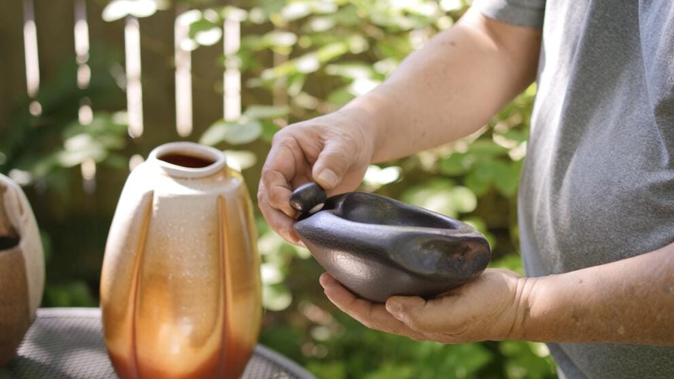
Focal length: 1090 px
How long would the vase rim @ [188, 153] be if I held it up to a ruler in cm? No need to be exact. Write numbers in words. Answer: Eight centimetres
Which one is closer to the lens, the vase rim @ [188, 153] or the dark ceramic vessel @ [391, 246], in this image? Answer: The dark ceramic vessel
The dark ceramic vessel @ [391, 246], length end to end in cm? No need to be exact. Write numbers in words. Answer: Seventeen centimetres
